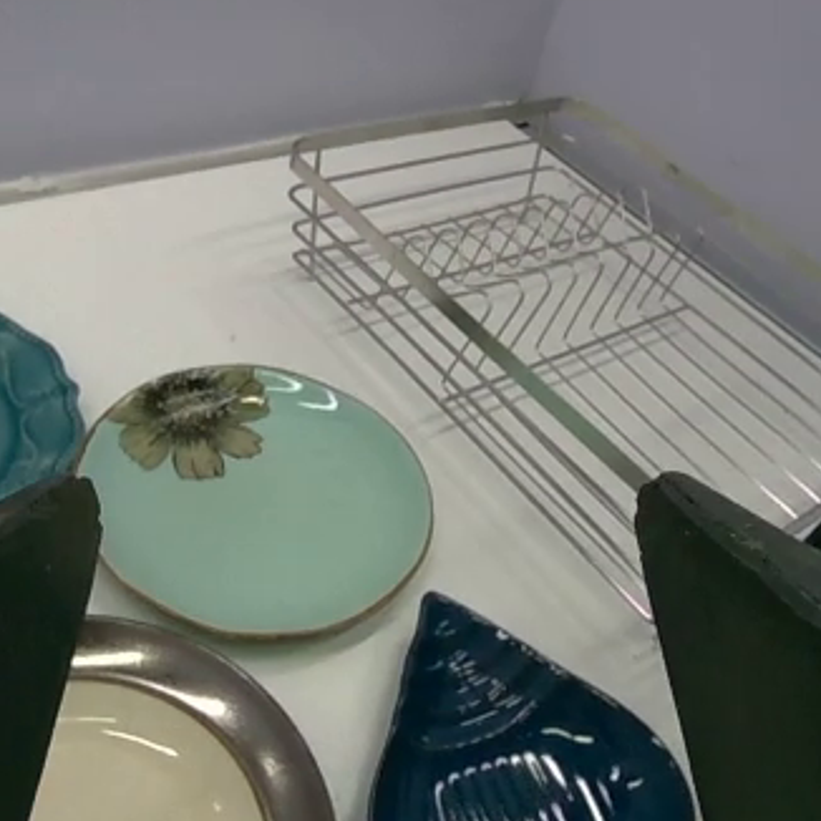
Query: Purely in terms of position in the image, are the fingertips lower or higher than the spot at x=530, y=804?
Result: The fingertips are higher in the image.
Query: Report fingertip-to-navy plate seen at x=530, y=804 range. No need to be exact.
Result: It measures 34 cm.
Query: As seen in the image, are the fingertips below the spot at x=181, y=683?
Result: No.
